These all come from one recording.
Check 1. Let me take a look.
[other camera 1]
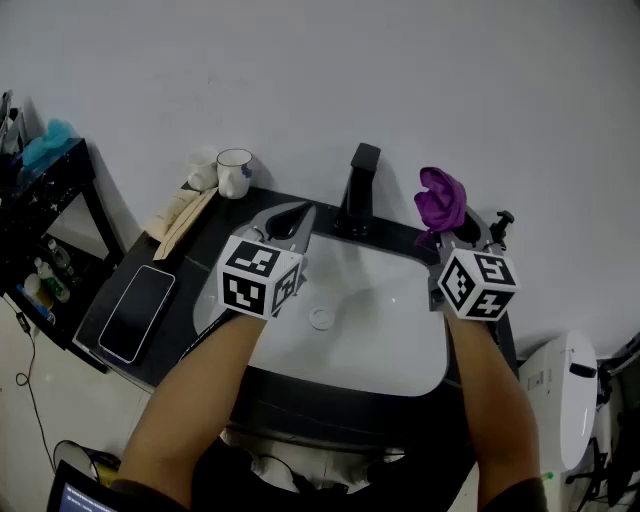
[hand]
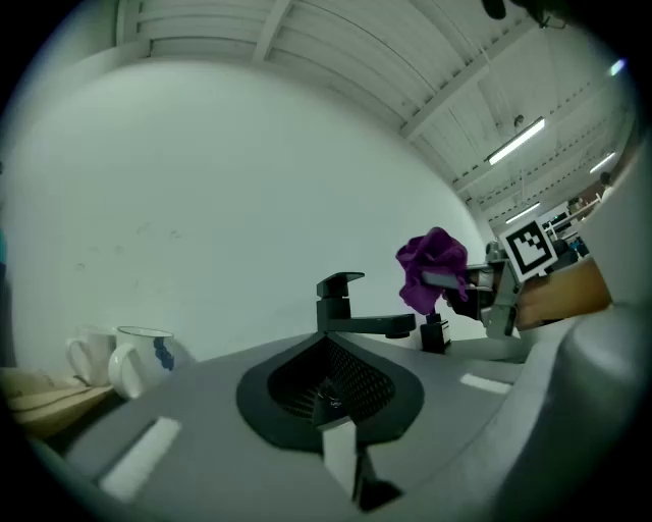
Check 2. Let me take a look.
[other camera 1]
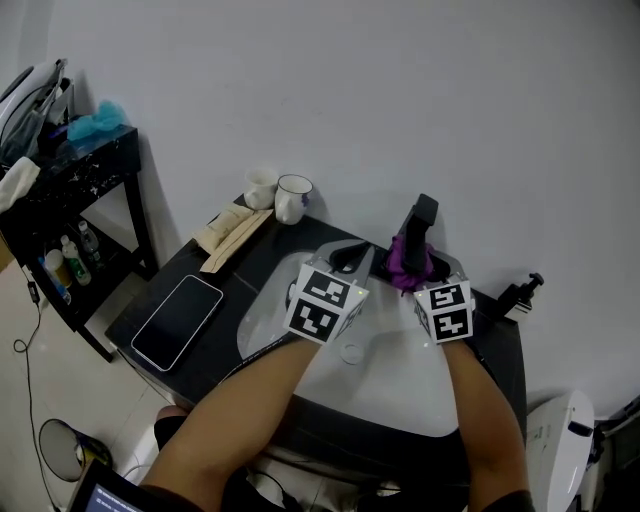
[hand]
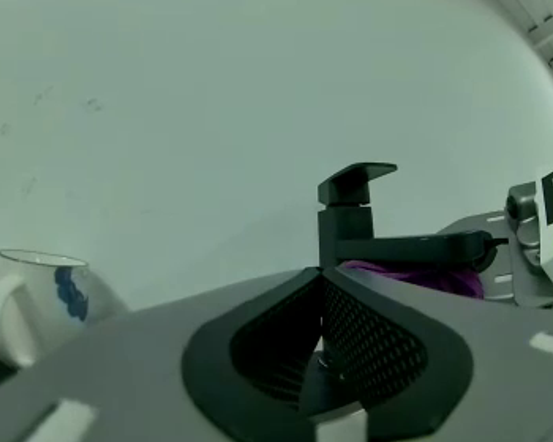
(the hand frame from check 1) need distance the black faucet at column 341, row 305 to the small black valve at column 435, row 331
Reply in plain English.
Taking depth into account, the black faucet at column 341, row 305 and the small black valve at column 435, row 331 are 33.2 cm apart.
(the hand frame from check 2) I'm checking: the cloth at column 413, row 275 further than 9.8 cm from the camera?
Yes
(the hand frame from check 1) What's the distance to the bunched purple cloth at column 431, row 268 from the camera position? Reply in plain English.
The camera is separated from the bunched purple cloth at column 431, row 268 by 20.5 cm.
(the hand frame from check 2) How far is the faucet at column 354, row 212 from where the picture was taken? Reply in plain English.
Seen from the camera, the faucet at column 354, row 212 lies at a depth of 21.1 cm.
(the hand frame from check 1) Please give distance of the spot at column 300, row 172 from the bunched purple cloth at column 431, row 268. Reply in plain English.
The spot at column 300, row 172 and the bunched purple cloth at column 431, row 268 sit about 39.3 cm from each other.
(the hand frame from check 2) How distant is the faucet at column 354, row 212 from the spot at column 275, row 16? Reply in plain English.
The Euclidean distance from the spot at column 275, row 16 to the faucet at column 354, row 212 measures 33.5 cm.
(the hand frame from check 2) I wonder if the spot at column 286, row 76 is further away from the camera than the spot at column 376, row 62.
No
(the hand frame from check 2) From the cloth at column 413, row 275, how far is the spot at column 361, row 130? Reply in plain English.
Going straight from the cloth at column 413, row 275 to the spot at column 361, row 130 covers 24.8 cm.
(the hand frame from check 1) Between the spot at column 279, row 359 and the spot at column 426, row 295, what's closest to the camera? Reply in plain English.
Between the spot at column 279, row 359 and the spot at column 426, row 295, the one closer to the camera is the spot at column 279, row 359.
